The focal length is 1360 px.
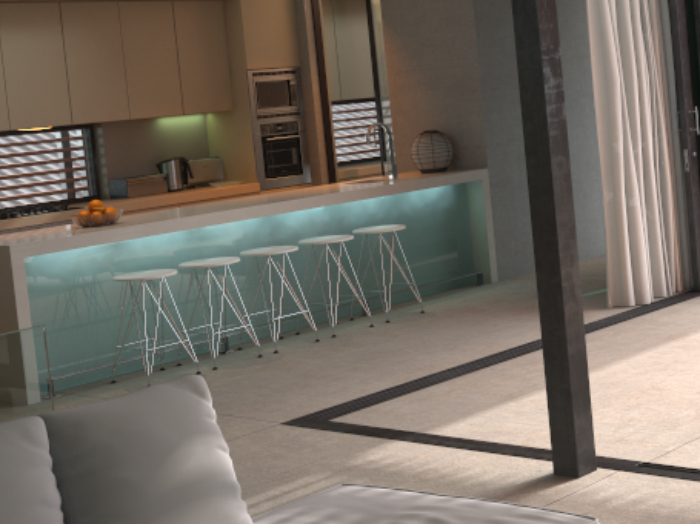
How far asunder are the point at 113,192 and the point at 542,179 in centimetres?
674

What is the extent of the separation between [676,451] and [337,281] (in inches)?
153

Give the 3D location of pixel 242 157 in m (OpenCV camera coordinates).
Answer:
(-0.91, -0.90, 11.75)

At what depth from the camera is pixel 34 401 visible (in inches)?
156

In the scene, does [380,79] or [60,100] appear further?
[380,79]

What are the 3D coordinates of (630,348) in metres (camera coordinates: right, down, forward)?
(1.59, 0.49, 7.68)

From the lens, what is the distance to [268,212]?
905 centimetres

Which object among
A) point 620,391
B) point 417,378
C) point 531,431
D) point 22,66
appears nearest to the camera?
point 531,431

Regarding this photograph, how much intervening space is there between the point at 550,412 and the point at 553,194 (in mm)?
863

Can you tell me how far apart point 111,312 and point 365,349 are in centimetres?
154

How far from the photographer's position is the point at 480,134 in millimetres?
10576

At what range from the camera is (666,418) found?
19.8ft

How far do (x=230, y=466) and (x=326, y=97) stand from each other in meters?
8.67

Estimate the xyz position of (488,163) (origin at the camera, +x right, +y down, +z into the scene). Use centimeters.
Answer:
(108, -77, 1058)

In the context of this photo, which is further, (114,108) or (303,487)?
(114,108)

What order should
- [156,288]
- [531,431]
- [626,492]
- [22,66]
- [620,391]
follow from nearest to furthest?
[626,492], [531,431], [620,391], [156,288], [22,66]

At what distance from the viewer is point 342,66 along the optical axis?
1260 centimetres

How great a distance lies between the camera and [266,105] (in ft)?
38.4

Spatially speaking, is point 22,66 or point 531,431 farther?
point 22,66

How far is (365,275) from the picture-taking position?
9.90 meters

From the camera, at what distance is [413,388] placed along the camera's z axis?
283 inches

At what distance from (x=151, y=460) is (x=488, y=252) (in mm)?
7421

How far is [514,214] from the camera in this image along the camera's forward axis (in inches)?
426
